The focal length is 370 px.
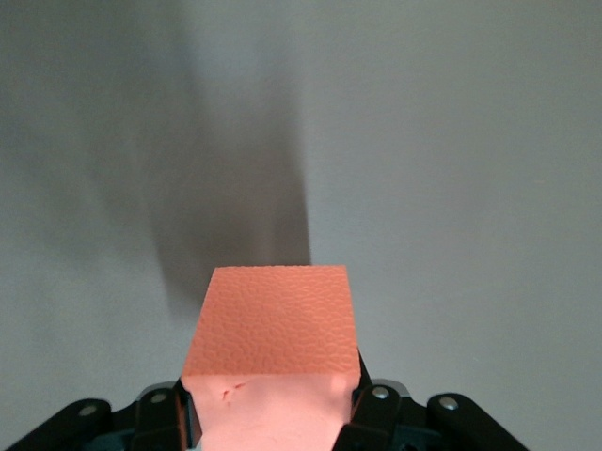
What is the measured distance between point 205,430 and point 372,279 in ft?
0.43

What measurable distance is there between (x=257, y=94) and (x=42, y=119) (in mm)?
94

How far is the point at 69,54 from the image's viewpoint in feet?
0.49

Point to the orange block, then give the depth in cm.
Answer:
[272, 329], 13.5 cm

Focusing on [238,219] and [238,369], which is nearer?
[238,369]

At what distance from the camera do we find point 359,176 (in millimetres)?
198

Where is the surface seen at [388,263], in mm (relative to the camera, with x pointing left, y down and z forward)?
(-53, 23, 226)

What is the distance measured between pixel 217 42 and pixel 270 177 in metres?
0.07

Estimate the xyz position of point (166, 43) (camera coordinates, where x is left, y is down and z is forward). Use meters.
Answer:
(0.060, -0.080, 0.156)

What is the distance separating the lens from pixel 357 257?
218mm

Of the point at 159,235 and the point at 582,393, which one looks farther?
the point at 582,393

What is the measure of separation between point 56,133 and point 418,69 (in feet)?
0.57

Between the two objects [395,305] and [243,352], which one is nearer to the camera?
[243,352]

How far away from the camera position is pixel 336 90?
0.18 meters

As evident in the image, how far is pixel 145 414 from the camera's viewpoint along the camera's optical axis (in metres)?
0.10

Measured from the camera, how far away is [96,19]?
147 mm

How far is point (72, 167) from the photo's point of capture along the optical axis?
16.4 centimetres

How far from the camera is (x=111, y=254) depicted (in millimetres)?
182
